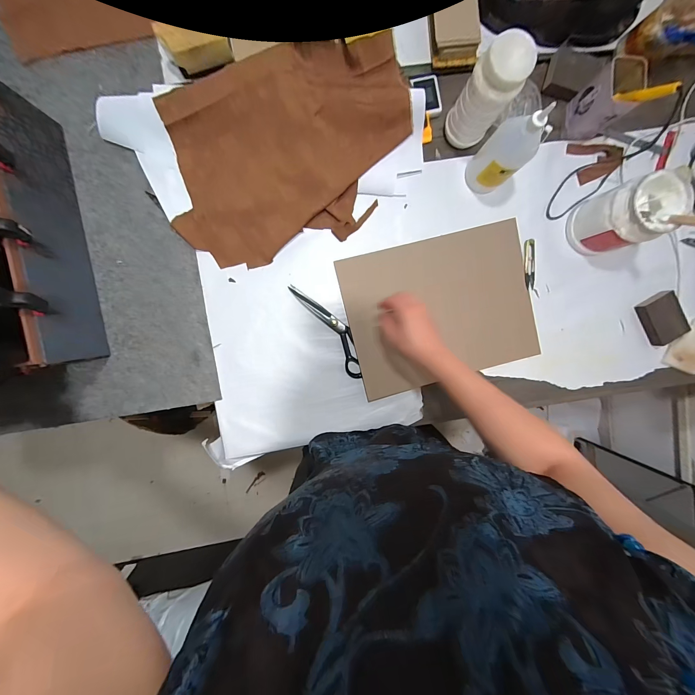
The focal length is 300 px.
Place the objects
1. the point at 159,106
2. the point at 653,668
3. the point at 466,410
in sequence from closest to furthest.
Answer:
the point at 653,668
the point at 466,410
the point at 159,106

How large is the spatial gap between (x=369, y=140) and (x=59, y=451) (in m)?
1.775

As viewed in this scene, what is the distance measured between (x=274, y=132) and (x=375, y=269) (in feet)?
1.066

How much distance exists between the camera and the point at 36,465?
1.316 m

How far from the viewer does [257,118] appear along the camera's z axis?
57.1 centimetres

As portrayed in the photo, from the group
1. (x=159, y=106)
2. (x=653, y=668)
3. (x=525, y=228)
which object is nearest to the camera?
(x=653, y=668)

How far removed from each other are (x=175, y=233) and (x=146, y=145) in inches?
6.65

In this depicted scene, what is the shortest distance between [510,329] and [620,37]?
665 millimetres

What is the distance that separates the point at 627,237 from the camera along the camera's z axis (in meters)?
0.578

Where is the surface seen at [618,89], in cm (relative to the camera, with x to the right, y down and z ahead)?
(53.1, -50.6, 59.0)

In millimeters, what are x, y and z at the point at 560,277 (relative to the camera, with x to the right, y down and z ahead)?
(479, -157, 678)

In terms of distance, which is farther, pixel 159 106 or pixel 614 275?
pixel 614 275

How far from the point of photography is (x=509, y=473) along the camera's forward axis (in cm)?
26.0

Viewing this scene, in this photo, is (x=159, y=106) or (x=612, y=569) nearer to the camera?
(x=612, y=569)

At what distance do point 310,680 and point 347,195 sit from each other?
0.680 meters

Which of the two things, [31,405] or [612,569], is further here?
[31,405]

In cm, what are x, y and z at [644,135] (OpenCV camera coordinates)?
(66.5, -47.5, 67.4)

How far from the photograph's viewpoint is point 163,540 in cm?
147.2

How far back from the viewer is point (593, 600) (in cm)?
16.2

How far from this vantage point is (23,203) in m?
0.488

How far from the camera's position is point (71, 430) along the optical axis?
4.502 ft

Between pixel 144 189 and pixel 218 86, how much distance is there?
9.47 inches

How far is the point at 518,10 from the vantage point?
64.1cm
